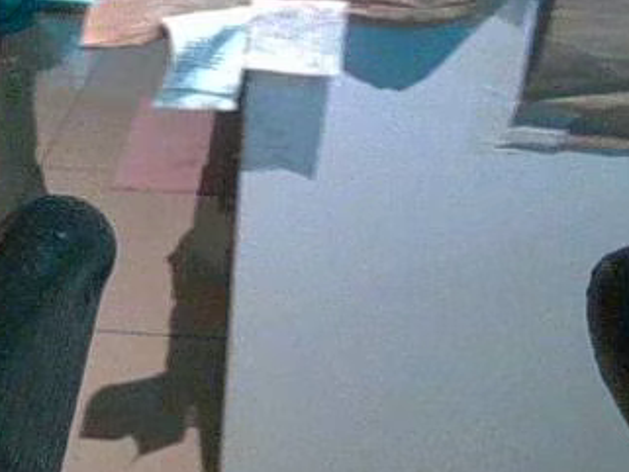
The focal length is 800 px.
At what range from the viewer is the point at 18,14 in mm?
838

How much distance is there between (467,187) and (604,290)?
1.788 ft

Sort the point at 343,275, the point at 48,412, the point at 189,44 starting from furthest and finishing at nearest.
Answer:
the point at 343,275
the point at 189,44
the point at 48,412

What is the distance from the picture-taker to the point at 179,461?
1027 mm

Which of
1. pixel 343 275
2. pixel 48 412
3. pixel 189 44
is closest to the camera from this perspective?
pixel 48 412

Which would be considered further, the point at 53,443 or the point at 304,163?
the point at 304,163

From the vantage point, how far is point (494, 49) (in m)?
0.578

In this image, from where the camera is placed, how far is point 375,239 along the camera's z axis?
662mm

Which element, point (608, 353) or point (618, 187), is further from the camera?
point (618, 187)

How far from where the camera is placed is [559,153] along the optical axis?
62.4cm

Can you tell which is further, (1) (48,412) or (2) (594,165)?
(2) (594,165)

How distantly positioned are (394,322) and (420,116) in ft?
0.649

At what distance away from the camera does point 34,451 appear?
77mm

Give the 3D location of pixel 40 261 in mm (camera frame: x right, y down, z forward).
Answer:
(-29, 3, 85)

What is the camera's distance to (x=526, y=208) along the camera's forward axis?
650 millimetres

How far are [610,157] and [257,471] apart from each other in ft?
1.495

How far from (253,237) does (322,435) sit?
0.244 meters

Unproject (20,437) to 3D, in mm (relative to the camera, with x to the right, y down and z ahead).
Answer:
(-27, 18, 73)

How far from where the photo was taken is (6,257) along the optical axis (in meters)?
0.084

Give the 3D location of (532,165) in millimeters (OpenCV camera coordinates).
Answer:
(169, -55, 630)

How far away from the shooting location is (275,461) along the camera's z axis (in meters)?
0.810

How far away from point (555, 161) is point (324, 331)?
0.803 feet

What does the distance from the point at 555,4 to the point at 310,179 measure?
218mm
